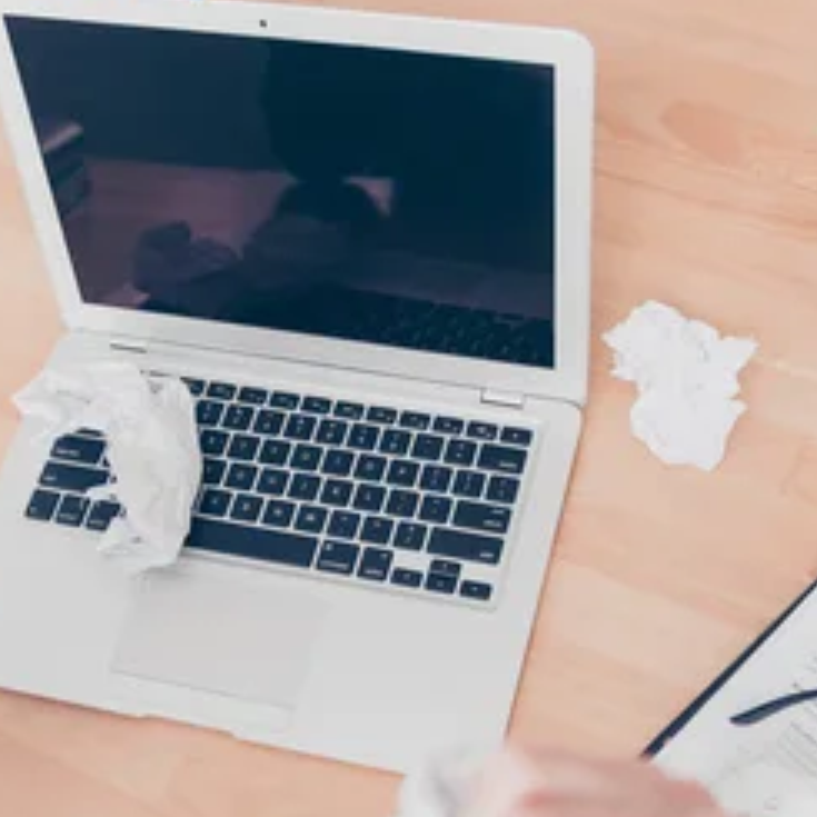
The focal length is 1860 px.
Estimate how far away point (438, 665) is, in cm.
95.2
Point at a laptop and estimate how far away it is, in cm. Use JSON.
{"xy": [298, 365], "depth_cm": 102.6}
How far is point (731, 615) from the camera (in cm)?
96.0
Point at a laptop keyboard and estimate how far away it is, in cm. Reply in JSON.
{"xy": [328, 488], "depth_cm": 99.2}
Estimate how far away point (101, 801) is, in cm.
95.5
